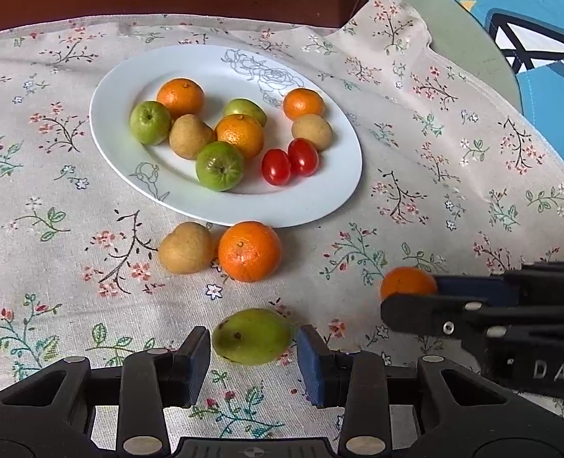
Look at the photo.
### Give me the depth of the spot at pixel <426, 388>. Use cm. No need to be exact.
~8 cm

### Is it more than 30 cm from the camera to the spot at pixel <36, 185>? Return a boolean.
false

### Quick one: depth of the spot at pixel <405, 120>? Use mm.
~379 mm

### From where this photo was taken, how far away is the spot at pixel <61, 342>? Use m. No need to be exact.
~0.15 m

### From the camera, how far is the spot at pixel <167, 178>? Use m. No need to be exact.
~0.22 m

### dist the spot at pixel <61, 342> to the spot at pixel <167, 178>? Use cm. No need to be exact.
~11 cm

